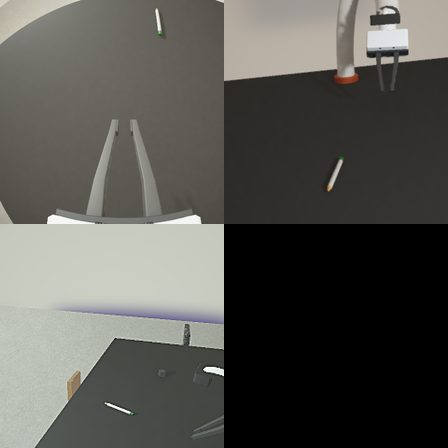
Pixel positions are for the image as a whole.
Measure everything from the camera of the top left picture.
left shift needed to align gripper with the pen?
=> No.
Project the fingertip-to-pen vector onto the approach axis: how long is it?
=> Approximately 22.6 cm.
